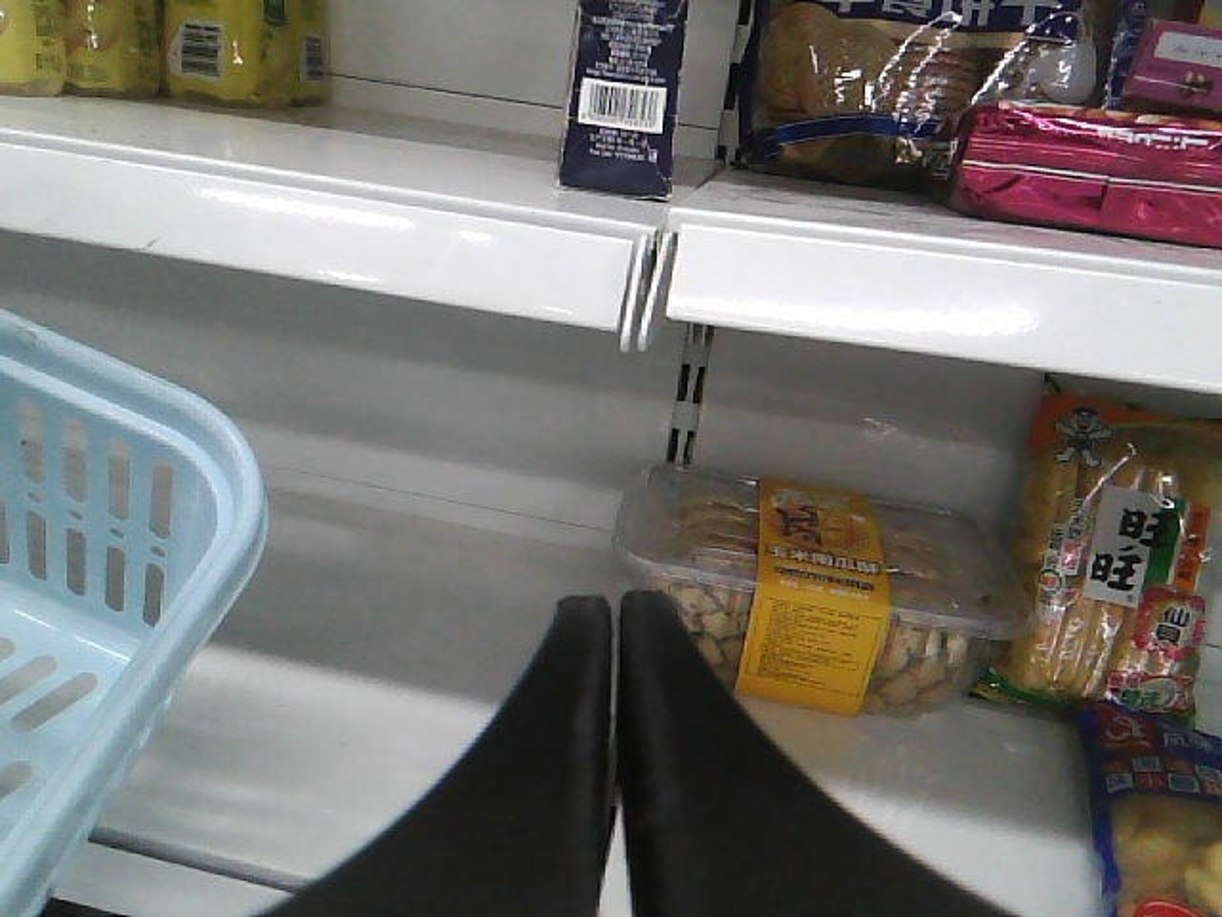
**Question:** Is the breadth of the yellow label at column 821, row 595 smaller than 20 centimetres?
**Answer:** yes

